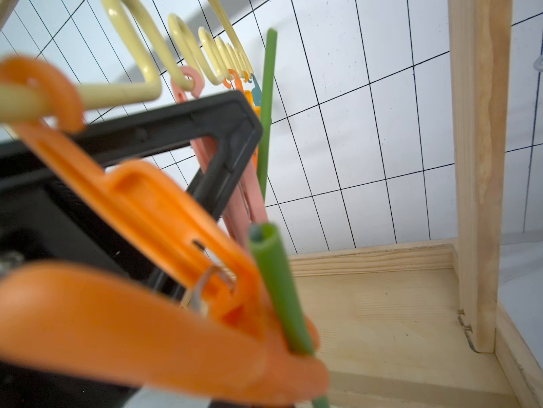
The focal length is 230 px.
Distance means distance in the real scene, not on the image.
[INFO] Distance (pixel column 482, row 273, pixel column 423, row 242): 0.162 m
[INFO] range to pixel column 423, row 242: 0.400 m
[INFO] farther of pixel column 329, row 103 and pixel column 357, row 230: Pixel column 357, row 230
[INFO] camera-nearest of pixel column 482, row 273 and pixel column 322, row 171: Pixel column 482, row 273
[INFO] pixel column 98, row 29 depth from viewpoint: 0.436 m
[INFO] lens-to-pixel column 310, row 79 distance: 0.385 m
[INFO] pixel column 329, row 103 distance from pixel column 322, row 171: 0.117 m
